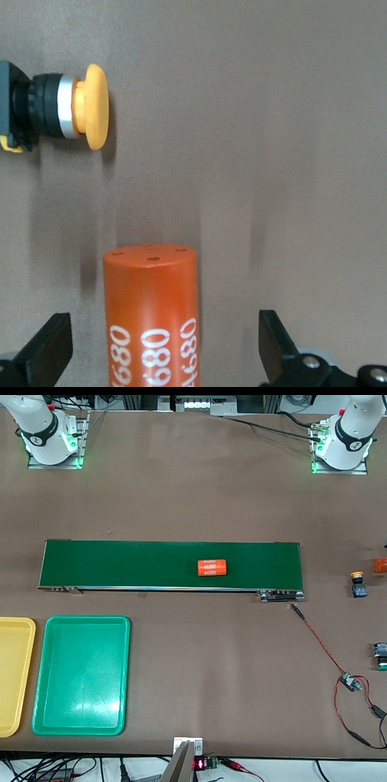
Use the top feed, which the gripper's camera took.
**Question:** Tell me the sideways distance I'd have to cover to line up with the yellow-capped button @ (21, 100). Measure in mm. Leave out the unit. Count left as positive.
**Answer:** +62

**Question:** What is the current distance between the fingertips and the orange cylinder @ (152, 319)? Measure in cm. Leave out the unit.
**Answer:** 2.7

